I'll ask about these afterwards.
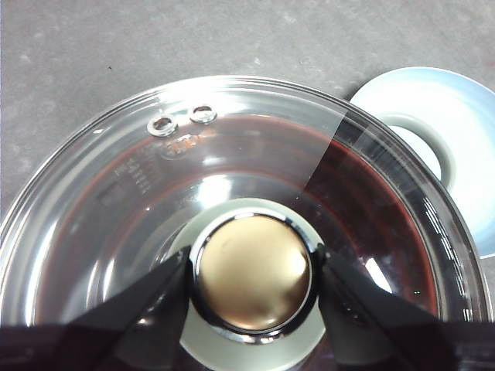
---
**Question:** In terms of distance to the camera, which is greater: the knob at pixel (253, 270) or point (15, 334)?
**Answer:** The knob at pixel (253, 270)

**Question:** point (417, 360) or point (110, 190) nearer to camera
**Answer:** Point (417, 360)

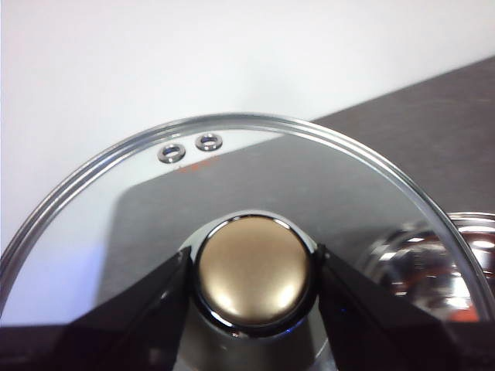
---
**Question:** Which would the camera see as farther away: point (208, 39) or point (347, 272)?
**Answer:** Point (208, 39)

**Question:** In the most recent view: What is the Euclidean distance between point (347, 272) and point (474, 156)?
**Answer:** 0.628 meters

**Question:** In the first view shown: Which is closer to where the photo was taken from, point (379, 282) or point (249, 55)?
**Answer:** Point (379, 282)

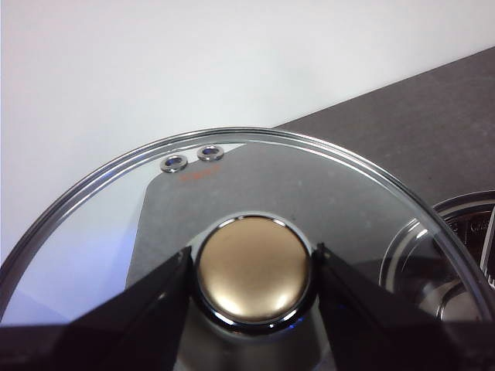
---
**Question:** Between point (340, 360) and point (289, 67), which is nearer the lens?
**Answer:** Point (340, 360)

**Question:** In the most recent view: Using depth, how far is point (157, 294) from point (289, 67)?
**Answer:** 0.716 meters

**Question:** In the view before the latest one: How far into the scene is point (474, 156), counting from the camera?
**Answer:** 0.617 meters

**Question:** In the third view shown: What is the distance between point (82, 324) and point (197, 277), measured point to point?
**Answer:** 0.041 meters

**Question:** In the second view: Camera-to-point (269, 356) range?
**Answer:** 0.120 meters

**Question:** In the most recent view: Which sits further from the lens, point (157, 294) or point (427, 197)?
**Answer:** Point (427, 197)

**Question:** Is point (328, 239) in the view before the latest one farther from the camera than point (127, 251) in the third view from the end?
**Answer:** Yes

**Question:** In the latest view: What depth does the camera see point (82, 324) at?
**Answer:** 0.076 meters

